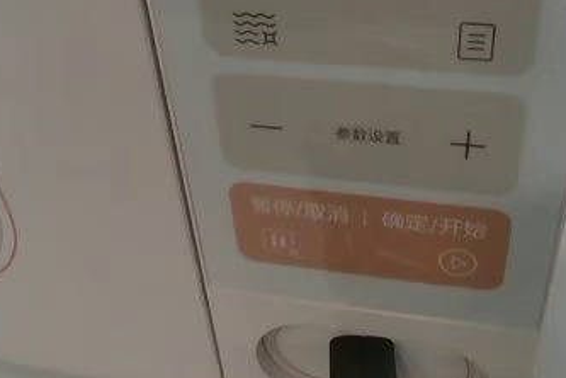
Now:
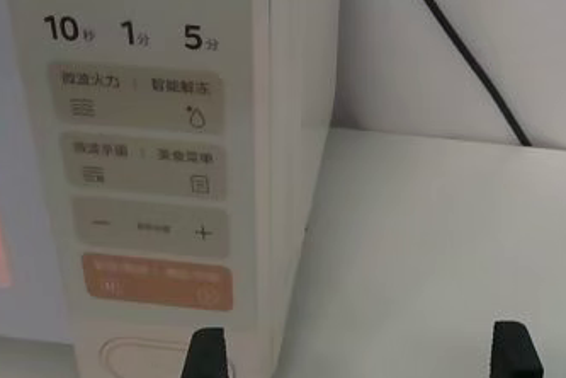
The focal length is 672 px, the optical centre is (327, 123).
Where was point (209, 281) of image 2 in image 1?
[466, 237]
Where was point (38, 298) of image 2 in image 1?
[158, 259]
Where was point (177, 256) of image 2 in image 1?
[409, 190]
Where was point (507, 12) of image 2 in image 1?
out of view
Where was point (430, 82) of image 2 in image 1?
out of view
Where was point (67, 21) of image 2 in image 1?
out of view
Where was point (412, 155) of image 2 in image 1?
out of view
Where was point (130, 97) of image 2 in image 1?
out of view
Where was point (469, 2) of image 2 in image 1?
out of view
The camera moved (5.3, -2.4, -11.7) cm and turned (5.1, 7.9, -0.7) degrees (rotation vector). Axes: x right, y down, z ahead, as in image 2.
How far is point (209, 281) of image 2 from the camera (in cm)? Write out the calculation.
In image 1: (466, 237)
Lens distortion: small
Without the rotation = (466, 237) rotated by (-5.1, -7.9, 0.7) degrees = (371, 298)
Disparity in x = 371 − 209 = 162 px
Pixels from centre = 371 − 327 = 44 px
Depth = (focal length × move right − pixels from centre × move ahead) ÷ disparity = (672 × 5.3 − 44 × (-11.7)) ÷ 162 = (3561.6 − (-514.8)) ÷ 162 = 4076.4 ÷ 162 = 25.2 cm
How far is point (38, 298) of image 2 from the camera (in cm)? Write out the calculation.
In image 1: (158, 259)
Lens distortion: small
Without the rotation = (158, 259) rotated by (-5.1, -7.9, 0.7) degrees = (48, 328)
Disparity in y = 328 − 298 = 30 px
Pixels from centre = 328 − 123 = 205 px
Depth = (focal length × move down − pixels from centre × move ahead) ÷ disparity = (672 × (-2.4) − 205 × (-11.7)) ÷ 30 = (-1612.8 − (-2398.5)) ÷ 30 = 785.7 ÷ 30 = 26.2 cm
